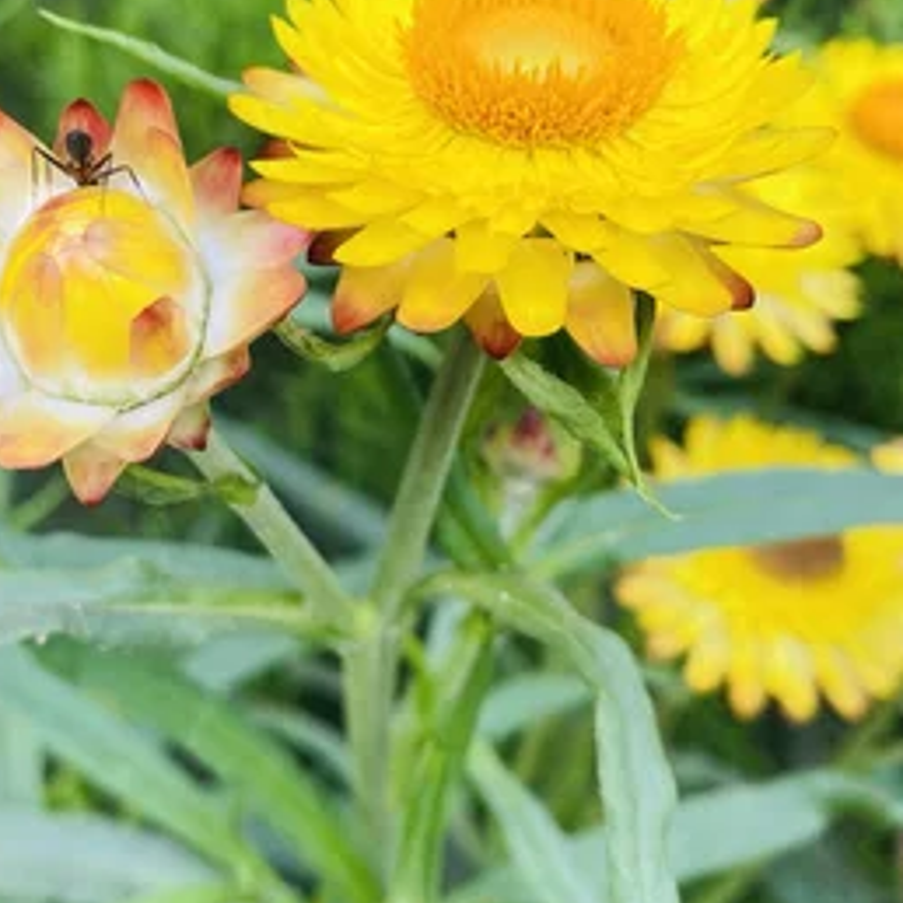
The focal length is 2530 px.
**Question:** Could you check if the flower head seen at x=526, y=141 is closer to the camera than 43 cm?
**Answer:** yep

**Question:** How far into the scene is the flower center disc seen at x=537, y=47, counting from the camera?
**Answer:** about 21.6 cm

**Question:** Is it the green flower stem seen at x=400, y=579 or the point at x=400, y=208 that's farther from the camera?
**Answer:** the green flower stem seen at x=400, y=579

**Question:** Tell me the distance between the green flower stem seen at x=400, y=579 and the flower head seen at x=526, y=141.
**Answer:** about 5.4 cm

